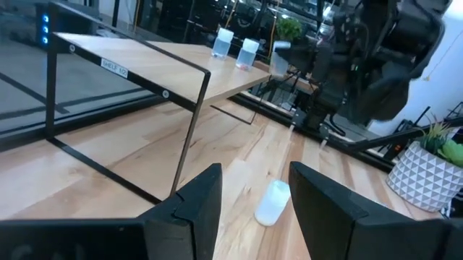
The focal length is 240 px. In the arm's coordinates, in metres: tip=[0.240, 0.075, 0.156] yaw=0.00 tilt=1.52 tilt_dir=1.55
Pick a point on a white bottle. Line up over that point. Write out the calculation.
White bottle: at (273, 201)
Spot straight below the gripper: below the image
Error right in the image ≈ 0.092 m
Error up in the image ≈ 0.158 m
Image right, in the arm's axes = (cos(yaw), sin(yaw)) = (cos(0.00), sin(0.00)) = (1.000, 0.000)
Image up, in the arm's axes = (-sin(yaw), cos(yaw)) = (0.000, 1.000)
Move = error right × image right + error up × image up = 0.092 × (1.000, 0.000) + 0.158 × (0.000, 1.000) = (0.092, 0.158) m
New position = tip + move = (0.240, 0.075) + (0.092, 0.158) = (0.332, 0.233) m
Distance to move = √(0.092² + 0.158²) = 0.183 m
Lined up to begin with (within 0.02 m)? 0.183 ≥ 0.02, so no
